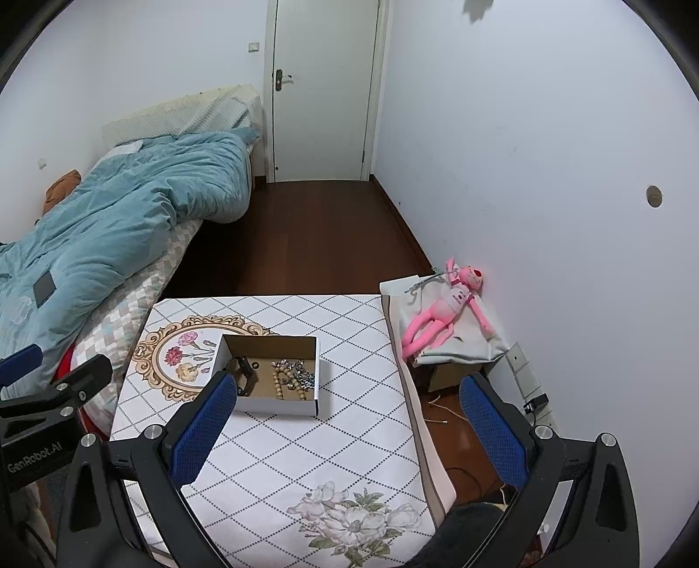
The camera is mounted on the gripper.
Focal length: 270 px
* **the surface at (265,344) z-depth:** 46.0cm.
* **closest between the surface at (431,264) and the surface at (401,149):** The surface at (431,264).
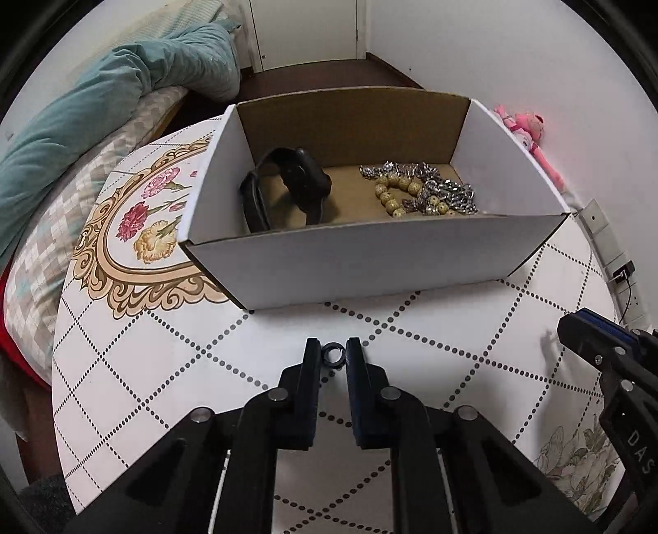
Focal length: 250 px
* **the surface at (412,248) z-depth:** 9.6cm.
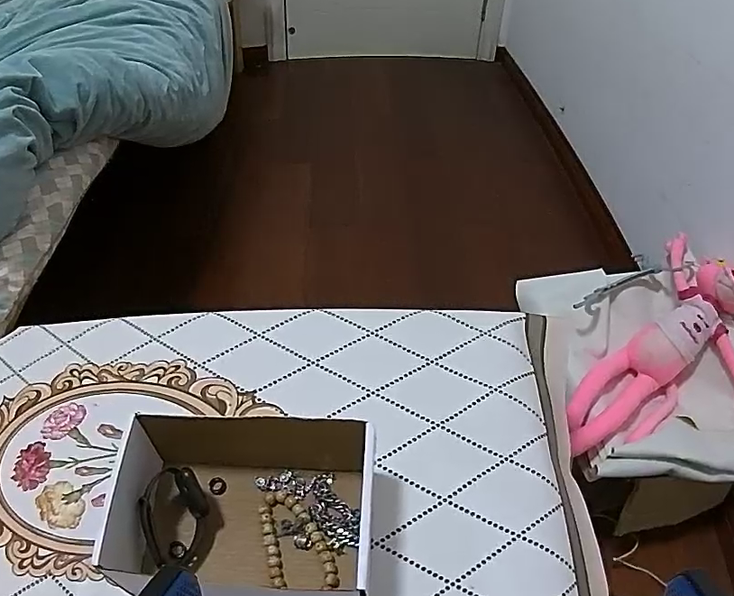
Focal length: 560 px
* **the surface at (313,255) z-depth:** 127.2cm.
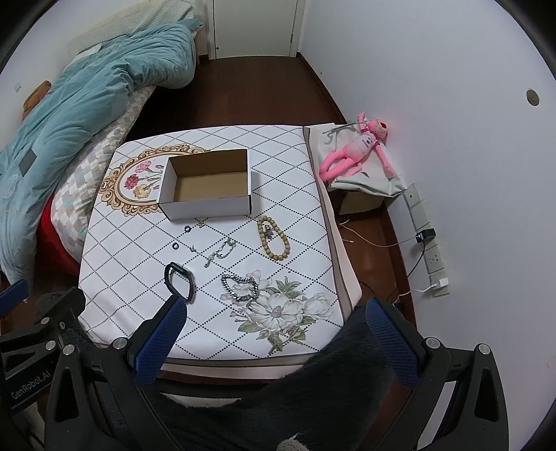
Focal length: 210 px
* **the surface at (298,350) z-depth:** 33.5cm.
